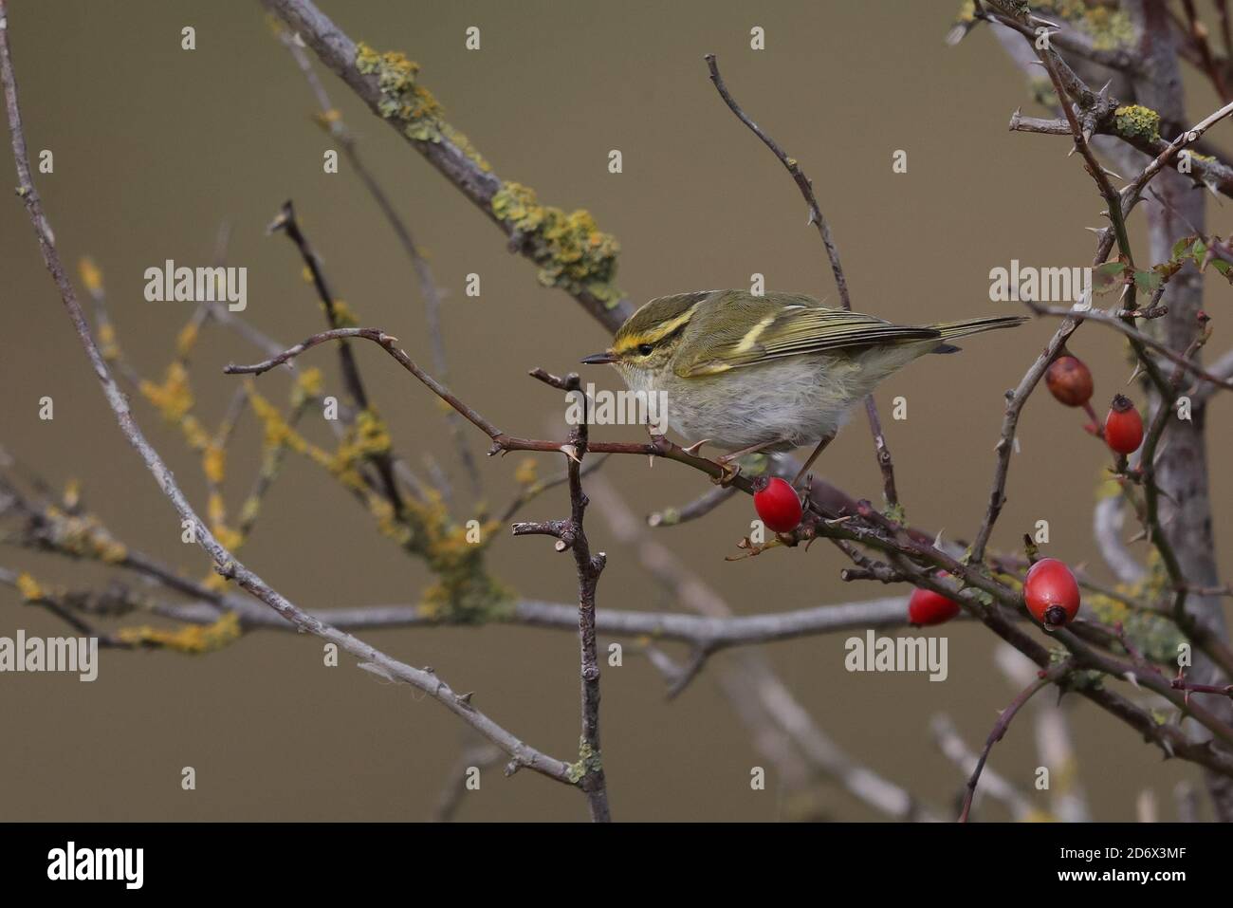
From this photo, how wide is the small bird?
A. 5.1cm
B. 3.4cm
=> B.
Estimate the physical length of the small bird from the picture.
A. 6.6cm
B. 23.2cm
C. 10.0cm
D. 15.2cm
=> C.
Okay, and how long is the thorny branch @ (835, 268)?
A. 9.4cm
B. 16.3cm
C. 28.2cm
=> A.
